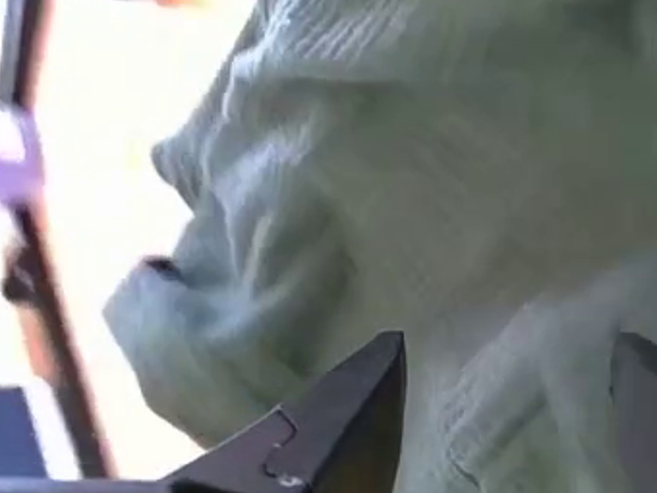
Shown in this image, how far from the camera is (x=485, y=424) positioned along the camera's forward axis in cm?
18.6

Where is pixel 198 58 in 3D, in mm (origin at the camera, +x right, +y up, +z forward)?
(-80, 119, 420)

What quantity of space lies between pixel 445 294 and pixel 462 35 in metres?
0.084

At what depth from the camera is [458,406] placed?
0.650 ft

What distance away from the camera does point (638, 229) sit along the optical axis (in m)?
0.161

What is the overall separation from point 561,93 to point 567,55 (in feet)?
0.037

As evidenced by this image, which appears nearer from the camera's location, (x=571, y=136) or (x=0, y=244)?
(x=571, y=136)

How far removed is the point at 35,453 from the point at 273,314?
487mm

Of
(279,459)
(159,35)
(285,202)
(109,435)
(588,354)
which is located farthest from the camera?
(109,435)

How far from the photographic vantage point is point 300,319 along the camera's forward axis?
254mm

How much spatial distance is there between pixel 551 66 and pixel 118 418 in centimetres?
53.7

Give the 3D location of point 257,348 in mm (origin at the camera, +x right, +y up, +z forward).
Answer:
(-27, -41, 259)

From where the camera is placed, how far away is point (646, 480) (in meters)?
0.086

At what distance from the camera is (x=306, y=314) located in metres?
0.252

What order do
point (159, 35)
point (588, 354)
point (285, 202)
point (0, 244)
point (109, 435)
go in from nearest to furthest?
point (588, 354) → point (285, 202) → point (159, 35) → point (109, 435) → point (0, 244)

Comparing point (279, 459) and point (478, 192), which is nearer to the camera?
point (279, 459)

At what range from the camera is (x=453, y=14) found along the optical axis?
7.63 inches

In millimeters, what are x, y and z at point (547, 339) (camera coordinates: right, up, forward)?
(64, -27, 176)

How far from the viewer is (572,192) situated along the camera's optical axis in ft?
0.566

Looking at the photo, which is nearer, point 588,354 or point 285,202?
point 588,354

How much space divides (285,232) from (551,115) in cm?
11.5

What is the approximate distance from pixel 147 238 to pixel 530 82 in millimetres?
386

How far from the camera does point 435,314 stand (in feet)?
0.695
